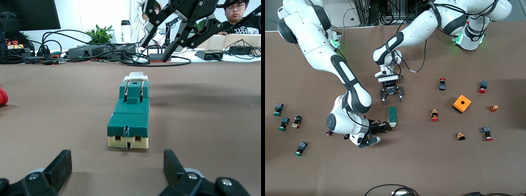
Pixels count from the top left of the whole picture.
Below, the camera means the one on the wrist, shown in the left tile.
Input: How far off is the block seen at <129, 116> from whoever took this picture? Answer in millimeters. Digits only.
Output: 182
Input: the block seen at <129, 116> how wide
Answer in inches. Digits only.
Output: 1.7
